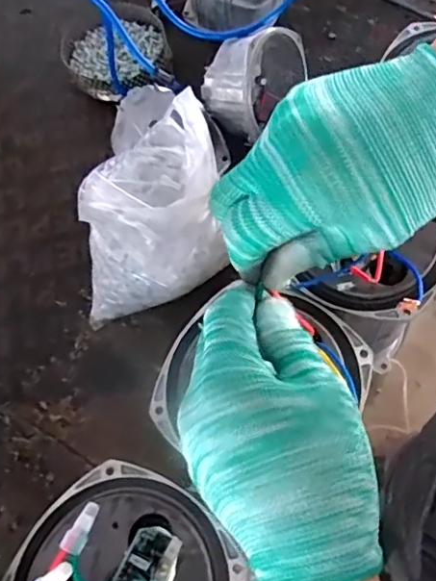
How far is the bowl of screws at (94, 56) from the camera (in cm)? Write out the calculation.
Edge pixels: (71, 76), (163, 28)
Actual size ≈ 14.4 cm
Size in the image = √((163 − 71)² + (76 − 28)²) = 104 px
Focal length ≈ 540 px
Depth = focal length × actual size / size in the image = 540 × 14.4 / 104 = 74.8 cm
